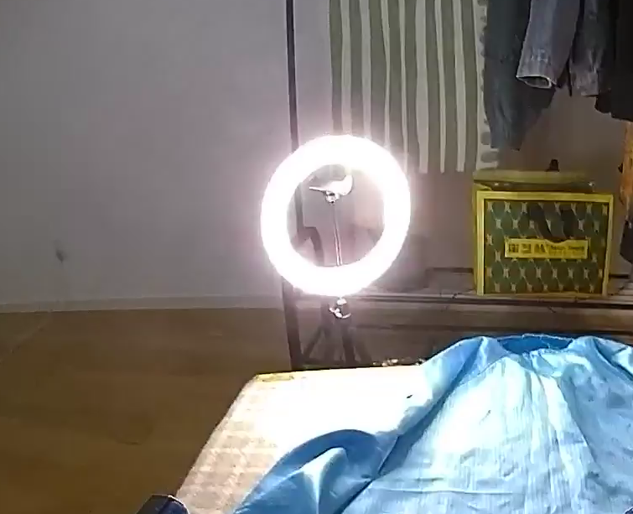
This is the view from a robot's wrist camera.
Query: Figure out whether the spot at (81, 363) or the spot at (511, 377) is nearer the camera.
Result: spot at (511, 377)
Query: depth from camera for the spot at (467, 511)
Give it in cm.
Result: 48.5
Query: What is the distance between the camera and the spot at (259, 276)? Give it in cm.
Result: 191.7
